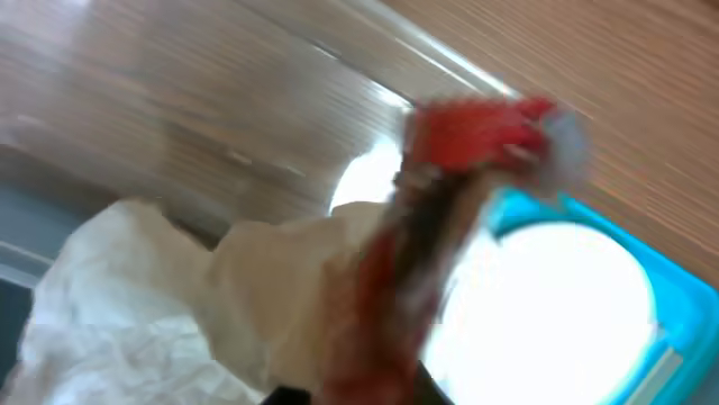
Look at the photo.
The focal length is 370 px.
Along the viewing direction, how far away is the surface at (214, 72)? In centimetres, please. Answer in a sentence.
The surface at (214, 72) is at a depth of 24.9 centimeters.
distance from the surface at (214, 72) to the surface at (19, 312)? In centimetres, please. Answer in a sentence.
Measured in 3D, the distance from the surface at (214, 72) to the surface at (19, 312) is 22.4 centimeters.
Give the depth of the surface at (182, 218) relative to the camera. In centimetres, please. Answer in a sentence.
The estimated depth of the surface at (182, 218) from the camera is 26.5 centimeters.
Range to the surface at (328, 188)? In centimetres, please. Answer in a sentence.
The camera is separated from the surface at (328, 188) by 27.6 centimeters.
